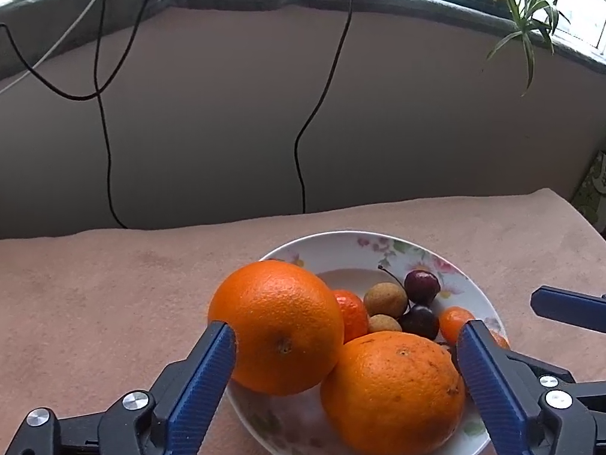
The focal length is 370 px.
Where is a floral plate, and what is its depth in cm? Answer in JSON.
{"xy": [292, 427], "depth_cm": 17.0}
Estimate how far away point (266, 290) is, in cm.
14.7
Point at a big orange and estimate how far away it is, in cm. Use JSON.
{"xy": [286, 321], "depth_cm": 14.1}
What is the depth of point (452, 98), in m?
0.476
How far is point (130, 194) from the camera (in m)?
0.387
